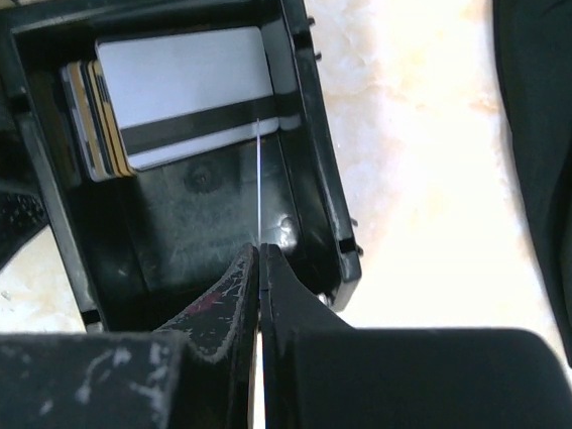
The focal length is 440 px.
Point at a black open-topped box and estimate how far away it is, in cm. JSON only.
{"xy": [152, 229], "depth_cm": 25.2}
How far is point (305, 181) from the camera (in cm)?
21.5
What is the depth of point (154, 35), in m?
0.192
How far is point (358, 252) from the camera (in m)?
0.195
